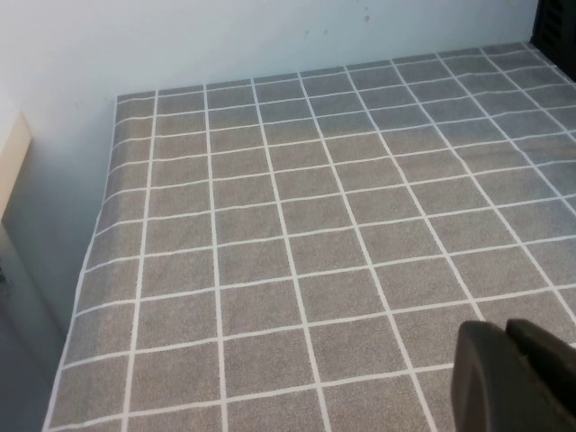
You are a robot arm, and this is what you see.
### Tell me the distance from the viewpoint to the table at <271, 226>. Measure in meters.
0.397 m.

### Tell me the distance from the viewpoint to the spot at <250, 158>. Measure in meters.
0.467 m.

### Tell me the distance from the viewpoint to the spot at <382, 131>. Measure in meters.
0.485 m.

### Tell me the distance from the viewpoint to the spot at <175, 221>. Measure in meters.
0.408 m.

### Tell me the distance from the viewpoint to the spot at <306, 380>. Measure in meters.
0.298 m.

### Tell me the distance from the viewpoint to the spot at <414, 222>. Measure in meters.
0.390 m.

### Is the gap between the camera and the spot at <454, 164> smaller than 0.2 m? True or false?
False.

